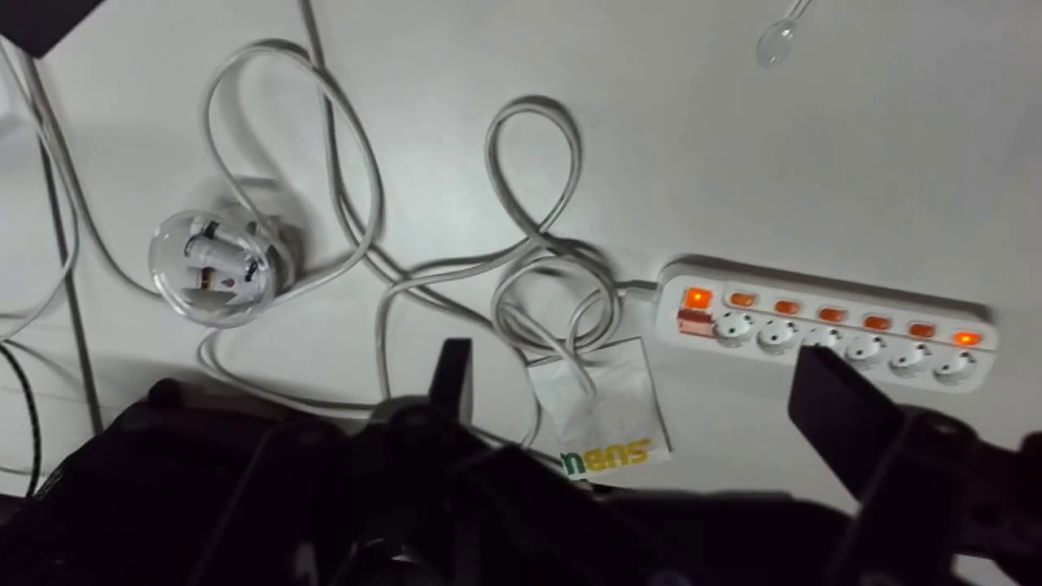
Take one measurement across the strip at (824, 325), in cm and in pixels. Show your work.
Physical size: about 32.0 cm
Edge pixels: (658, 296), (996, 355)
Size in pixels = sqrt((996 - 658)^2 + (355 - 296)^2) = 343 px
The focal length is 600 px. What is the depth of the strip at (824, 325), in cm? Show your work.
Distance from the camera = focal length * physical size / size in pixels = 600 * 32.0 / 343 = 56.0 cm
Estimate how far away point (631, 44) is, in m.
0.52
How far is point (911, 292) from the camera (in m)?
0.58
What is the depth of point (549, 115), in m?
0.55
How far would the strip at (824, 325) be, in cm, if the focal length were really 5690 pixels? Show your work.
Distance from the camera = focal length * physical size / size in pixels = 5690 * 32.0 / 343 = 530.8 cm
